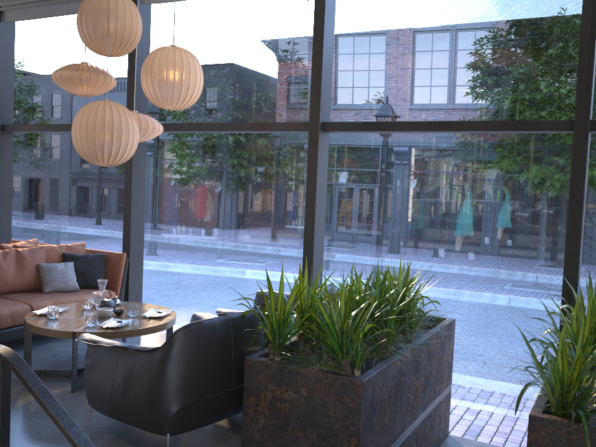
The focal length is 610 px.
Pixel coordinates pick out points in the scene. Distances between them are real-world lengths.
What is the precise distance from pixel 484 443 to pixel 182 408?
247 centimetres

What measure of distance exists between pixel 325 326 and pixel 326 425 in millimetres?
498

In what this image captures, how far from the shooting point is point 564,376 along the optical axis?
2.60m

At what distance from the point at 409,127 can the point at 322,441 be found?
261 centimetres

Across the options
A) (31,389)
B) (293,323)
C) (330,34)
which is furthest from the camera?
(330,34)

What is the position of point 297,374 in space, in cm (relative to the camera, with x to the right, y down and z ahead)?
(0, 79, 317)

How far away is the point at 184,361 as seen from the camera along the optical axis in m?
3.20

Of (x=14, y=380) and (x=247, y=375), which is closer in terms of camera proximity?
(x=247, y=375)

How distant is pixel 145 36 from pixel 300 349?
4.06 metres

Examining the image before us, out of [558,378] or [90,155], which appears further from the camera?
[90,155]

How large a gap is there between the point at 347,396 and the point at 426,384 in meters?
1.16

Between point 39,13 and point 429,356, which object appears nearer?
point 429,356

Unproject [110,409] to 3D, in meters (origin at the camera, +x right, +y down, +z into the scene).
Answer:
(-1.02, 1.01, 3.34)

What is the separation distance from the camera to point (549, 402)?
2.92m

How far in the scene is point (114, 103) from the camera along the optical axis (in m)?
4.38

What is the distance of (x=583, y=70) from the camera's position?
13.5ft

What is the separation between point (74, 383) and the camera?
421 cm

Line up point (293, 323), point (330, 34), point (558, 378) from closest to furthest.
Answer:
1. point (558, 378)
2. point (293, 323)
3. point (330, 34)

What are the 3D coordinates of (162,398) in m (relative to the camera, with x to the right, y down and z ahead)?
(-0.70, 0.91, 3.16)

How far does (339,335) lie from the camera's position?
10.4ft

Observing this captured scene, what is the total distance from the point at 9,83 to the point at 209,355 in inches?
211

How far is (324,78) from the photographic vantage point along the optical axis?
512cm

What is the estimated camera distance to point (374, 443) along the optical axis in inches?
126
